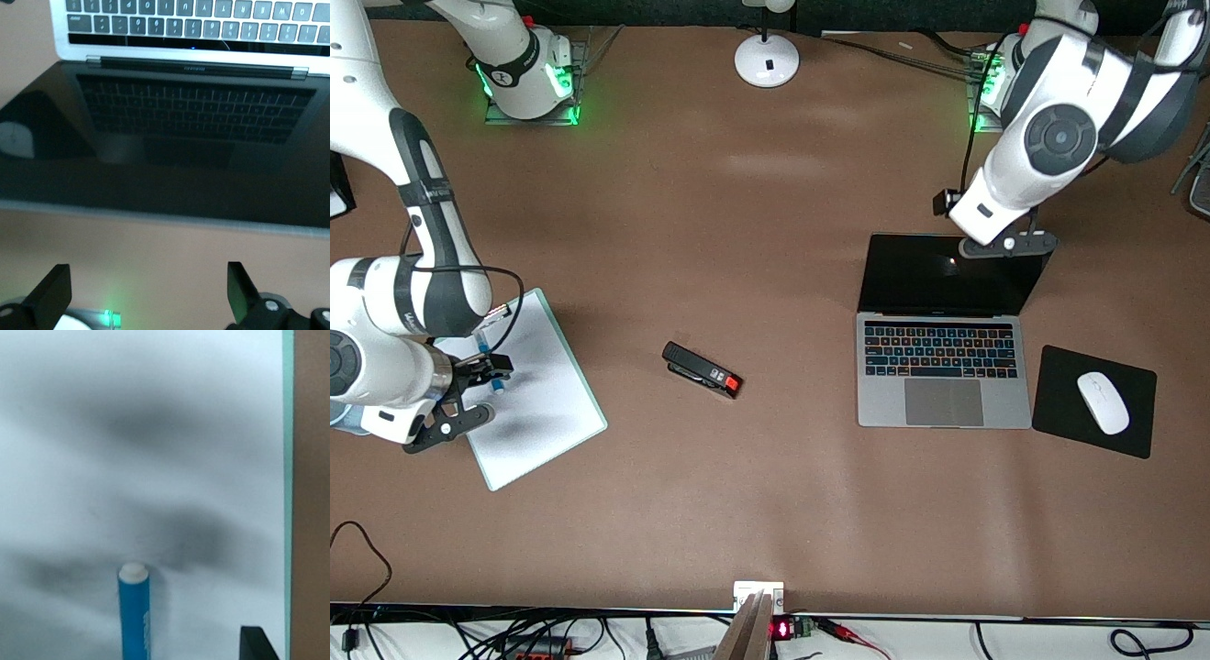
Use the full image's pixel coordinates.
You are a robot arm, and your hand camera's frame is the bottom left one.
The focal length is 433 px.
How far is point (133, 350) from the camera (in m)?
0.199
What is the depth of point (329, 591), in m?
0.232
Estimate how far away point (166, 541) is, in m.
0.225
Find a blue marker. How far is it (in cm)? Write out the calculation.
Pixel: (134, 653)
Edges: (123, 654), (151, 653)
Span in the image = sqrt((151 - 123)^2 + (654 - 653)^2) = 28 px
Actual span: about 1.5 cm
Depth = focal length * actual span / span in the image = 433 * 1.5 / 28 = 23.2 cm
